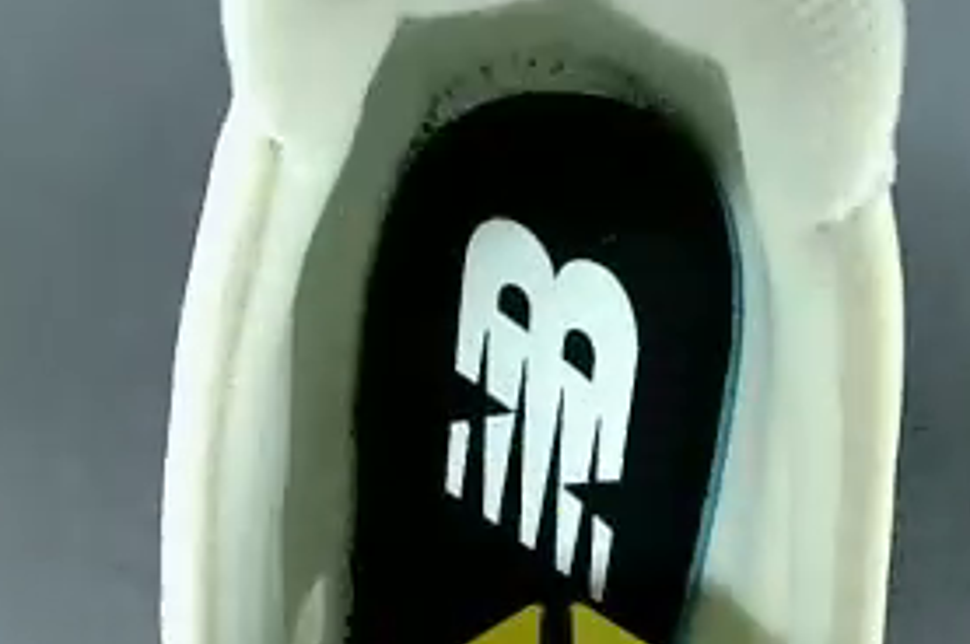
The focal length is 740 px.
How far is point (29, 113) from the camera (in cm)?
13.7
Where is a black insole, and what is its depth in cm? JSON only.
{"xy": [551, 285], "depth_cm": 12.0}
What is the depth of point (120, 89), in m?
0.139
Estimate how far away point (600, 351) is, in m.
0.121
